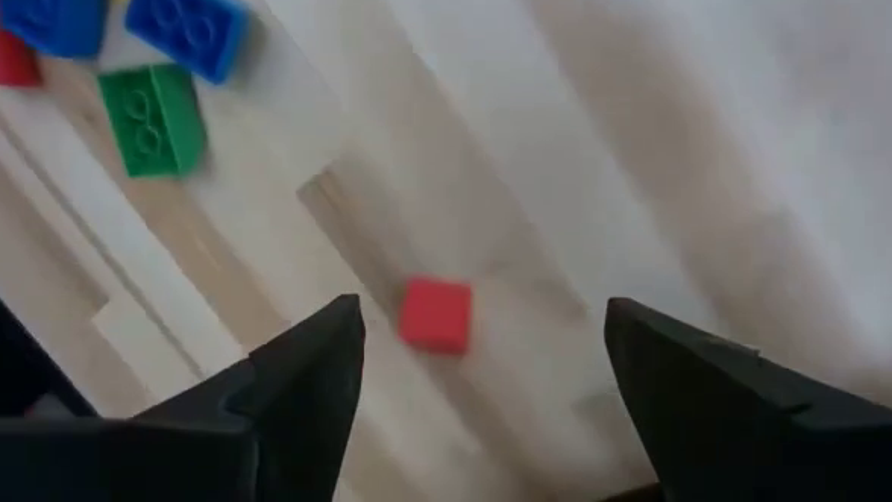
1. If the left and right halves of the photo were swapped, would the green block at column 149, row 93 end up in the right half?
yes
2. In a y-up frame laid over the photo, is the y component of the offset vector from the green block at column 149, row 93 toward the small red square plastic block at column 434, row 313 negative or positive?
negative
3. Would a sideways shift to the camera's left take the gripper away from or toward the green block at column 149, row 93?
toward
